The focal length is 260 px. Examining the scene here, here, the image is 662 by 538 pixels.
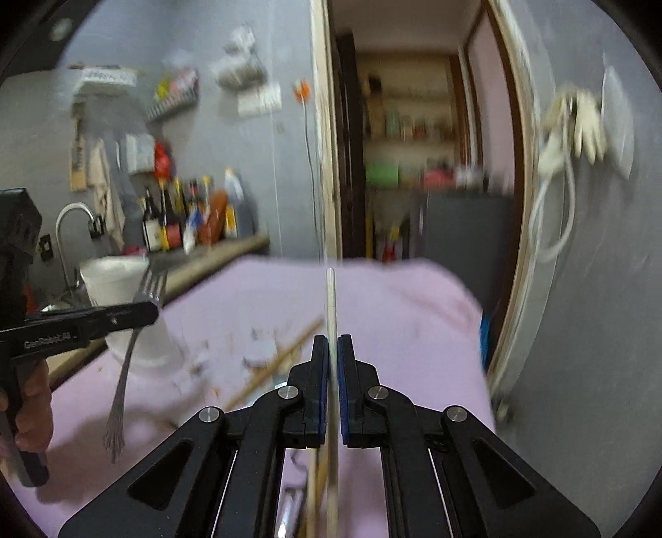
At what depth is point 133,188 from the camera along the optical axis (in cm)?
76.4

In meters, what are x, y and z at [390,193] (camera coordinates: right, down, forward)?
(0.514, -0.685, 1.990)

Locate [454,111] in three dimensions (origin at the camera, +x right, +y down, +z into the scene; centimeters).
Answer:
(101.4, -132.4, 155.0)

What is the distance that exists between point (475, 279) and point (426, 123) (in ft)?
4.530

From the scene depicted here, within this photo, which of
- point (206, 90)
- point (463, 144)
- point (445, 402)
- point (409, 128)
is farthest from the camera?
point (409, 128)

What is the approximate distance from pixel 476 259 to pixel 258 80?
1.207 meters

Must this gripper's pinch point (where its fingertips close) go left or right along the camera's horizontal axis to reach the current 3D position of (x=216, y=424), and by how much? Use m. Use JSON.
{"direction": "left", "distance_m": 0.035}

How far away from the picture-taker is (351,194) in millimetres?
1372

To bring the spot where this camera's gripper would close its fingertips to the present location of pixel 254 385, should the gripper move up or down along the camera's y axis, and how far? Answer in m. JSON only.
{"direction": "down", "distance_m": 0.074}

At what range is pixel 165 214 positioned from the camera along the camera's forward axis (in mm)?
757

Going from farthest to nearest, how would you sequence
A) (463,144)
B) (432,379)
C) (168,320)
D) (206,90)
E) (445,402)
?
1. (463,144)
2. (206,90)
3. (168,320)
4. (432,379)
5. (445,402)

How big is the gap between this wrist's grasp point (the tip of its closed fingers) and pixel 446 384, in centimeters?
15.2

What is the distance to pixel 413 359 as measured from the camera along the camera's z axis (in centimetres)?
24.9

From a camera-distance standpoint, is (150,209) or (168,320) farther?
(150,209)

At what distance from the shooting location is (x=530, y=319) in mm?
734

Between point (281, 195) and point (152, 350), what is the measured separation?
711mm

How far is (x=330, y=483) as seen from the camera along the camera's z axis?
0.084m

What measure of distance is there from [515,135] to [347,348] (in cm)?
100.3

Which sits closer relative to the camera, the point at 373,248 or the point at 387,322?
the point at 387,322

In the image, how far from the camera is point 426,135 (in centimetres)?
169.9

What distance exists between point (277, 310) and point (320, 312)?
6.4 cm

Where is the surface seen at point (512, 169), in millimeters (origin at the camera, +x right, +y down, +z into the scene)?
(961, -559, 981)

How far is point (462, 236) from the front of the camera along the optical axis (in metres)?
1.066

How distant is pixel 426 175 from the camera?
164.6 cm

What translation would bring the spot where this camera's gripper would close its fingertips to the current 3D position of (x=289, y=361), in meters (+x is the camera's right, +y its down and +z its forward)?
(-0.044, 0.057, 0.135)

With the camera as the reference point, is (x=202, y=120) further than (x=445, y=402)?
Yes

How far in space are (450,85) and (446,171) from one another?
80.6 centimetres
